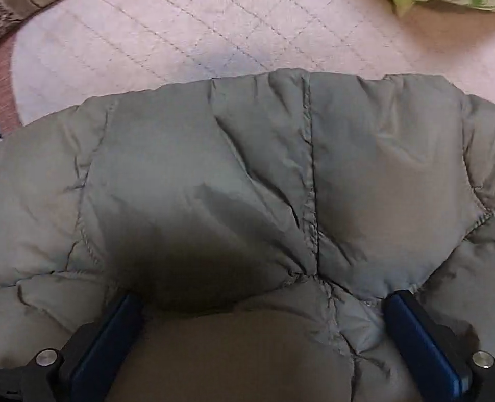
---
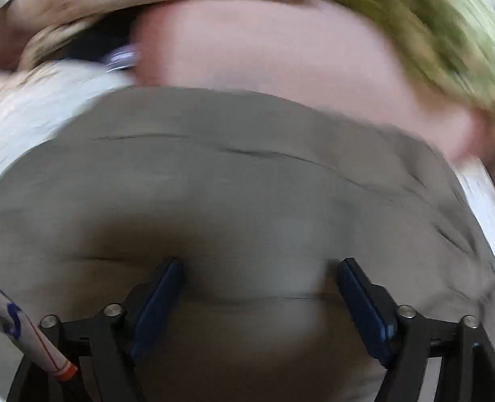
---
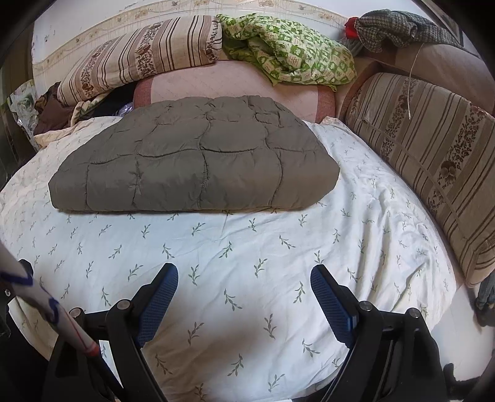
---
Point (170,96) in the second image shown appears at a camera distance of 7.7 inches.
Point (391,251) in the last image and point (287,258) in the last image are 6.5 inches apart.
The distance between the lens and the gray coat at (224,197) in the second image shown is 5.4 inches.
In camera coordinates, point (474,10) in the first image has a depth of 8.4 inches.
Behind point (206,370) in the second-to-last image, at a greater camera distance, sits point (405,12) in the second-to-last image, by 7.3 inches.
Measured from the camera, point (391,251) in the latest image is 8.5 inches away.
